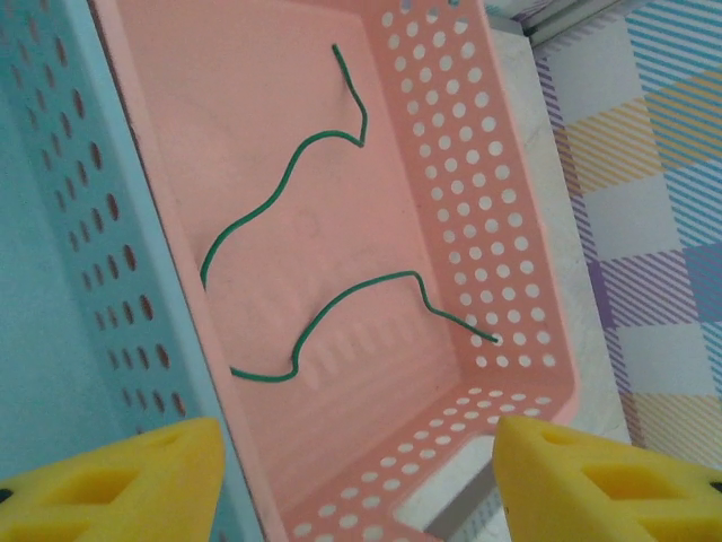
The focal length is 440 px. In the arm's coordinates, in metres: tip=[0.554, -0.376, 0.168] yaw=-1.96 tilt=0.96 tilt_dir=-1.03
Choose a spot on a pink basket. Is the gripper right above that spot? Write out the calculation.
Pink basket: at (229, 81)
Where the gripper would land: (250, 427)
Offset right in the picture: about 0.013 m (as if seen from straight overhead; perspective puts the point's pixel left of the landing spot)
Offset up in the picture: about 0.165 m
Picture right, in the arm's axes = (cos(yaw), sin(yaw)) = (cos(-1.96), sin(-1.96)) = (-0.379, -0.925)
Picture up, in the arm's axes = (-sin(yaw), cos(yaw)) = (0.925, -0.379)
Move = offset right * picture right + offset up * picture up = 0.013 * (-0.379, -0.925) + 0.165 * (0.925, -0.379) = (0.148, -0.075) m
Target = tip + move = (0.554, -0.376) + (0.148, -0.075) = (0.702, -0.451) m
Length of the move = sqrt(0.148^2 + (-0.075)^2) = 0.166 m
Lined up (within 0.02 m)? 0.166 >= 0.02, so no
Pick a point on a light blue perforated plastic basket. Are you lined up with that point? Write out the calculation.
Light blue perforated plastic basket: at (98, 341)
Where the gripper would land: (250, 427)
Offset right in the picture: about -0.029 m
Offset up in the picture: about 0.029 m
Picture right, in the arm's axes = (cos(yaw), sin(yaw)) = (cos(-1.96), sin(-1.96)) = (-0.379, -0.925)
Picture up, in the arm's axes = (-sin(yaw), cos(yaw)) = (0.925, -0.379)
Move = offset right * picture right + offset up * picture up = -0.029 * (-0.379, -0.925) + 0.029 * (0.925, -0.379) = (0.038, 0.016) m
Target = tip + move = (0.554, -0.376) + (0.038, 0.016) = (0.592, -0.360) m
Length of the move = sqrt(0.038^2 + 0.016^2) = 0.041 m
Lined up (within 0.02 m)? 0.041 >= 0.02, so no
